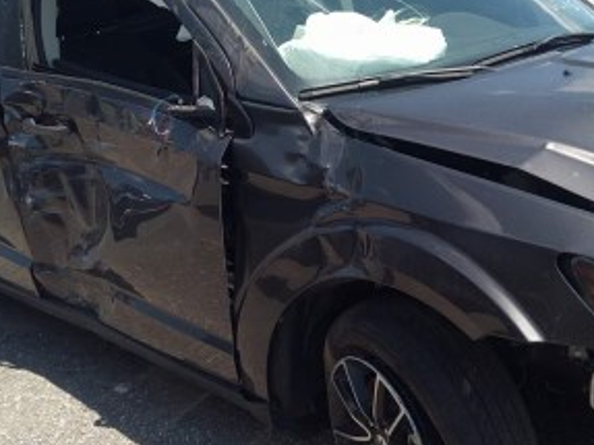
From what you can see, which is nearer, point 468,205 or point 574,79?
point 468,205

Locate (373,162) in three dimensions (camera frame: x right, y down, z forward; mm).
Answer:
(205, -159, 2525)

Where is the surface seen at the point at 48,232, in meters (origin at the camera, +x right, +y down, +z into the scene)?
(-0.96, 0.04, 3.77)

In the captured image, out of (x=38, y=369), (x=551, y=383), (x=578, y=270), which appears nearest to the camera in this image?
(x=578, y=270)

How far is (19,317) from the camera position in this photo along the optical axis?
16.0 feet

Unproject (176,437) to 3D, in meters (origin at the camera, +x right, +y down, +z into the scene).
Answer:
(-0.45, 0.81, 3.57)

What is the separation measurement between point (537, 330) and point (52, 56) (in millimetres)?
2244

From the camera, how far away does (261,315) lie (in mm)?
2923

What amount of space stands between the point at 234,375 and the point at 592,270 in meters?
1.42

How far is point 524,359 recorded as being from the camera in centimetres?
252

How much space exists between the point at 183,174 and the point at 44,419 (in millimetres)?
1390

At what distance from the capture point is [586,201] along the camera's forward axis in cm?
218

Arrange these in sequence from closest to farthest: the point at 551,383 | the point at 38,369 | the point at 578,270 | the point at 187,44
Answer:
the point at 578,270, the point at 551,383, the point at 187,44, the point at 38,369

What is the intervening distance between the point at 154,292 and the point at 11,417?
0.98 metres

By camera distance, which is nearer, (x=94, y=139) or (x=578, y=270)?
(x=578, y=270)

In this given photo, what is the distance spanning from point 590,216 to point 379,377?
2.63 feet

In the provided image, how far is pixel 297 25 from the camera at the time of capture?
9.86ft

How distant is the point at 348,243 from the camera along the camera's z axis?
256 cm

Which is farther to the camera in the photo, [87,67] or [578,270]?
[87,67]

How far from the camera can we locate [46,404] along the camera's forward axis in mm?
3942

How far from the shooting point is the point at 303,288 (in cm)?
274

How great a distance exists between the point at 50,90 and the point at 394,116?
151 cm

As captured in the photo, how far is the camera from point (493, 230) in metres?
2.24
